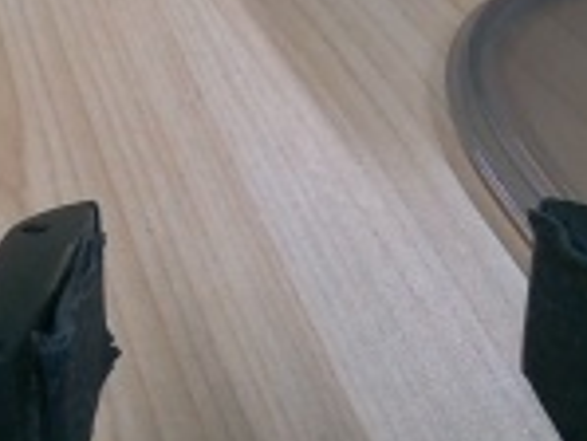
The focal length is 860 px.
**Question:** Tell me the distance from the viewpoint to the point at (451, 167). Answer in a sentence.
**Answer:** It's roughly 0.162 metres from the lens.

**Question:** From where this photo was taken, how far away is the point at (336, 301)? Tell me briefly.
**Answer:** Looks like 0.146 metres.

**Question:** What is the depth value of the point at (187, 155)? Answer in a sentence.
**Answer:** The depth is 0.158 metres.

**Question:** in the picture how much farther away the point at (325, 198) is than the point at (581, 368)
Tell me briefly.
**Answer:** Roughly 0.070 metres.

